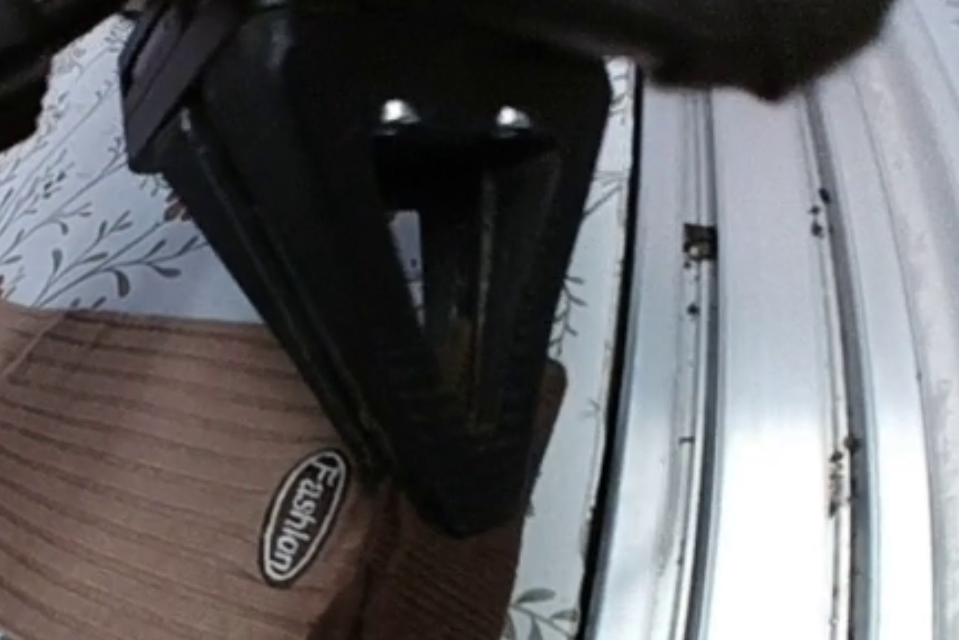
> The brown knit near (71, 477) would vanish from the frame earliest under a pan in which direction, right or left?
right
> Would the centre of the photo get closer to the brown knit if the brown knit were nudged slightly rightward?
yes
